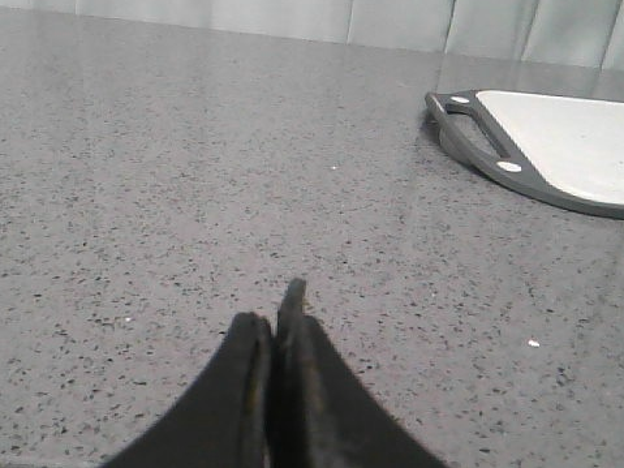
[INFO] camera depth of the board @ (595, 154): 45.6 cm
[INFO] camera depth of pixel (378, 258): 30.3 cm
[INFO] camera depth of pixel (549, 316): 27.7 cm
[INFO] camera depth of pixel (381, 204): 35.8 cm
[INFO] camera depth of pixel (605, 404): 23.2 cm
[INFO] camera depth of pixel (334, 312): 26.1 cm
